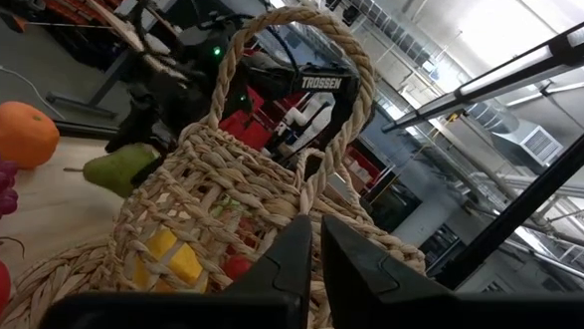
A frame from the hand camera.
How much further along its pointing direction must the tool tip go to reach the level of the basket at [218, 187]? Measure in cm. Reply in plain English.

Only counting the approach direction, the basket at [218, 187] is forward of the fingertip plane by 9.8 centimeters.

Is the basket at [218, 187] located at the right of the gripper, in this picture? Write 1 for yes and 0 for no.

0

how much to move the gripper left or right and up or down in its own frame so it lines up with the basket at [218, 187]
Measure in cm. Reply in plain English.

In the end effector's frame, pointing the fingers straight at the basket at [218, 187] calls for a shift of 5.7 centimeters to the left and 2.4 centimeters down.

